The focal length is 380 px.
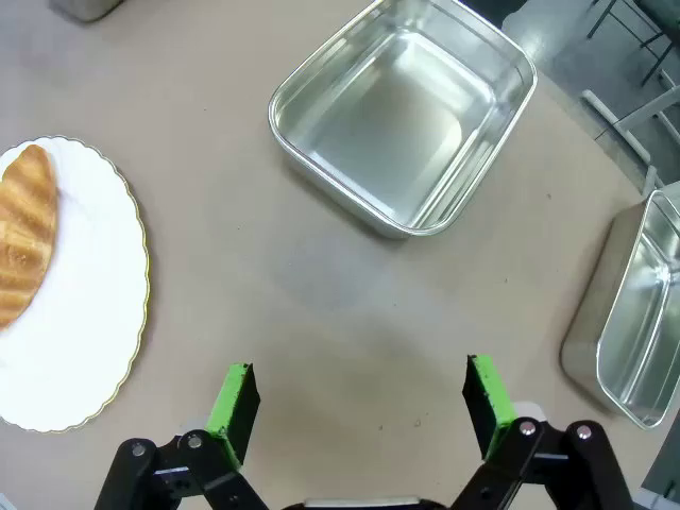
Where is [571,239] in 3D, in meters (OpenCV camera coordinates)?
(0.193, -0.019, 0.282)

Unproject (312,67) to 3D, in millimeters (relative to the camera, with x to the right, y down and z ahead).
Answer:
(-18, -123, 222)

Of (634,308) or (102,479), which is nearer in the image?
(102,479)

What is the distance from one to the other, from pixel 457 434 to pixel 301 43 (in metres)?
0.325

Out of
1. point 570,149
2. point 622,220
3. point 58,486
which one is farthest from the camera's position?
point 570,149

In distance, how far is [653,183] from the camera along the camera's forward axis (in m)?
1.303

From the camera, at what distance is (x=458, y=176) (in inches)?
10.54

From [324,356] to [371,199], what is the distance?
0.112 metres

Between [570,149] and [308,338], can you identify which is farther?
[570,149]

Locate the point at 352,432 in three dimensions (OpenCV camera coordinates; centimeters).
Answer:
(0.8, 11.6, 24.4)

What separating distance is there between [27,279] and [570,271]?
41.6 cm

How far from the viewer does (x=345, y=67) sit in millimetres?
256

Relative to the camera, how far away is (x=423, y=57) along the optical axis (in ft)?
0.925

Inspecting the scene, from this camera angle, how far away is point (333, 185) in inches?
8.67

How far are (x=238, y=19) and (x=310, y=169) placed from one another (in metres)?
0.176

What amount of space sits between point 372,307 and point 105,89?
274mm

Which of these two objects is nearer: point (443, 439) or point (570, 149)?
point (443, 439)

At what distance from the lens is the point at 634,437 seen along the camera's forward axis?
270mm

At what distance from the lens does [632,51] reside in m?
1.476

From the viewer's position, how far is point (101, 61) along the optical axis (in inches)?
9.99

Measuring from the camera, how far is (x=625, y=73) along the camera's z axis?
4.686 feet

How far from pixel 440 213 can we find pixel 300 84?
0.127 metres

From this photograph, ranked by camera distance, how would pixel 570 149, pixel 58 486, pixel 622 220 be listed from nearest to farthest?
pixel 58 486 → pixel 622 220 → pixel 570 149
